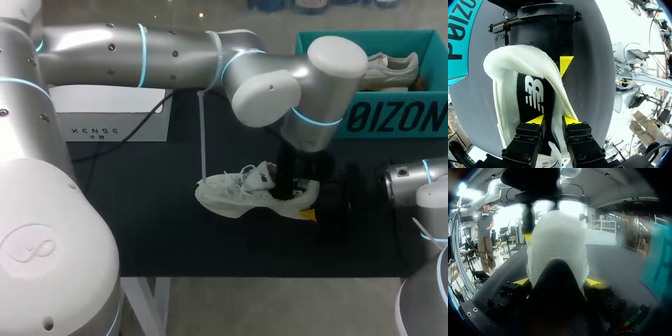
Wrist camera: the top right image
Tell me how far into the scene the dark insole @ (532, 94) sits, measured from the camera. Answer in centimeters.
12.2 cm
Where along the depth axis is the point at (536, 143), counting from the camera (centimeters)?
6.1 cm
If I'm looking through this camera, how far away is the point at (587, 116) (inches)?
7.0 in
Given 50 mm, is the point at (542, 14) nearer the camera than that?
No
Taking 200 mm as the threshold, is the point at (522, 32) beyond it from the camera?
No
